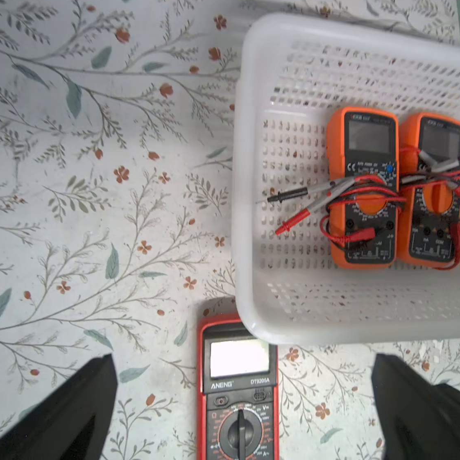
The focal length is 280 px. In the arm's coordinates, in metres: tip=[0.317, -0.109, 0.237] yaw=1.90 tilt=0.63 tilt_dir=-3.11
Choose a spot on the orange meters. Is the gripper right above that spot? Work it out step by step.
Orange meters: at (369, 138)
Where the gripper would land: (199, 287)
Gap right in the image ≈ 0.189 m
Gap up in the image ≈ 0.158 m
Image right, in the arm's axes = (cos(yaw), sin(yaw)) = (cos(1.90), sin(1.90)) = (-0.323, 0.946)
Image up, in the arm's axes = (-sin(yaw), cos(yaw)) = (-0.946, -0.323)
Move = gap right * image right + gap up * image up = 0.189 * (-0.323, 0.946) + 0.158 * (-0.946, -0.323) = (-0.211, 0.128) m
New position = tip + move = (0.317, -0.109) + (-0.211, 0.128) = (0.106, 0.019) m
Distance to move = sqrt((-0.211)^2 + 0.128^2) = 0.247 m
Lined up (within 0.02 m)? 0.247 >= 0.02, so no
